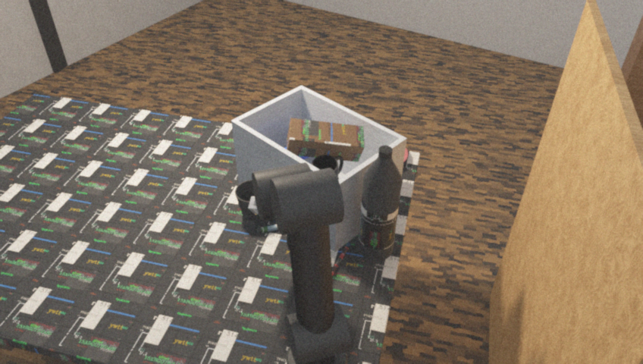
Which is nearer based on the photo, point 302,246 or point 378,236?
point 302,246

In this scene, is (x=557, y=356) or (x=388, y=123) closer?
(x=557, y=356)

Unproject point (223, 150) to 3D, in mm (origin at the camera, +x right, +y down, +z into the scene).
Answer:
(-308, -99, 1686)

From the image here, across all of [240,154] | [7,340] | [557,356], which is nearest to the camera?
[557,356]

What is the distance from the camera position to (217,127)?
1784mm

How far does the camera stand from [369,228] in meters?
1.274

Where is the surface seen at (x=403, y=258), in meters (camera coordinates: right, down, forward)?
(0.330, 0.306, 2.160)

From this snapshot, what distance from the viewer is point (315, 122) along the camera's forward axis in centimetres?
136.7

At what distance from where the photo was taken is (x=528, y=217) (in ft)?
5.122

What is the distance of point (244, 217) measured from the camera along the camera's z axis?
56.80 inches

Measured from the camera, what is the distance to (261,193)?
0.962m

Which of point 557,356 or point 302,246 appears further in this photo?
point 557,356

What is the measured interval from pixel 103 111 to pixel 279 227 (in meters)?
1.211

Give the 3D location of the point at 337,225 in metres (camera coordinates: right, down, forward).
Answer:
(0.038, 0.106, 1.302)

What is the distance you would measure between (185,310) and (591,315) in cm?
82.5

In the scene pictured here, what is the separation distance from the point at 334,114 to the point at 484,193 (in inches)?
48.31

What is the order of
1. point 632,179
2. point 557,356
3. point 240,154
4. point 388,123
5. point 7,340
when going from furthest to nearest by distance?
point 388,123 → point 240,154 → point 7,340 → point 557,356 → point 632,179

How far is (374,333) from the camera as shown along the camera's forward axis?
1175 millimetres

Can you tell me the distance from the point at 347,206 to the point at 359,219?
0.090 m

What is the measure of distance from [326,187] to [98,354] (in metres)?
0.647

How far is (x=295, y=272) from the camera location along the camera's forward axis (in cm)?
94.3

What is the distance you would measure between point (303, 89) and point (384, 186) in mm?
490

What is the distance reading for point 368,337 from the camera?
1167 millimetres
